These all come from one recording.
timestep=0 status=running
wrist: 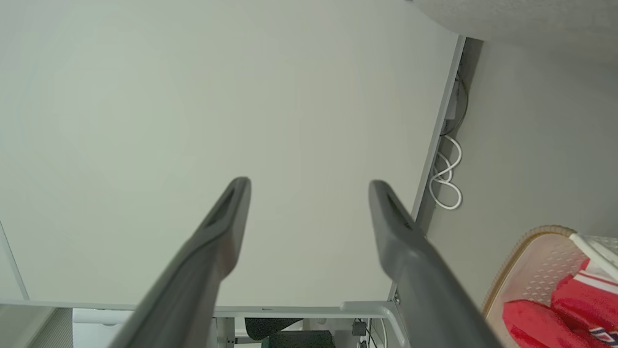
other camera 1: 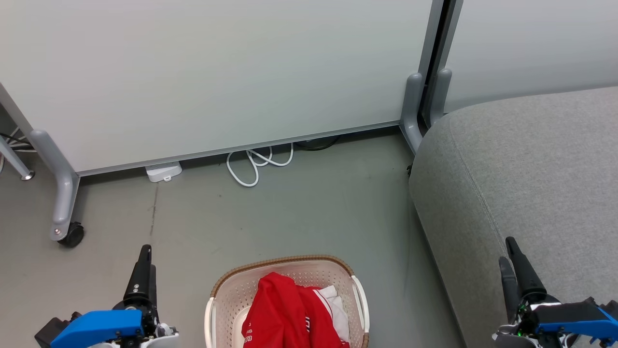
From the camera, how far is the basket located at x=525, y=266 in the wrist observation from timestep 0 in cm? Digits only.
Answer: 41.8
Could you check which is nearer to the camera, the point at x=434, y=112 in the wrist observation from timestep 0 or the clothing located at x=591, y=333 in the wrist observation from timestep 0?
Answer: clothing located at x=591, y=333 in the wrist observation from timestep 0
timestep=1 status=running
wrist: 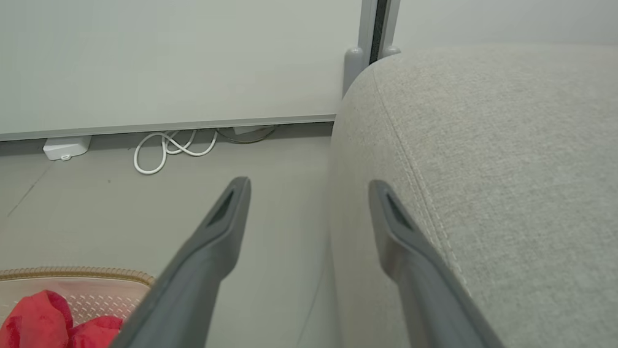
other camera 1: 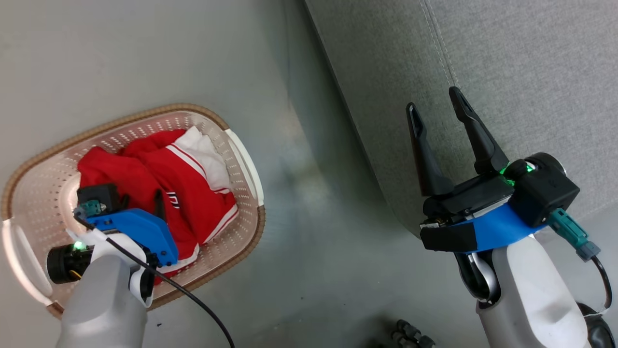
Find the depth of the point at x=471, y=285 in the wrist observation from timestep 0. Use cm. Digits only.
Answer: 72.4
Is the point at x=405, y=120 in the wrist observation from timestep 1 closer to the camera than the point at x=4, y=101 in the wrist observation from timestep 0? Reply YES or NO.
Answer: YES
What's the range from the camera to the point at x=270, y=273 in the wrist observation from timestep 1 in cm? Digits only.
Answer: 51.7
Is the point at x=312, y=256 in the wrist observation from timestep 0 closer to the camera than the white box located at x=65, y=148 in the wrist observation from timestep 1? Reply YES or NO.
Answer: NO
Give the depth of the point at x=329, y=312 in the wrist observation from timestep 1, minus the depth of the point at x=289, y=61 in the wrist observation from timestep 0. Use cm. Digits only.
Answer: -21.5
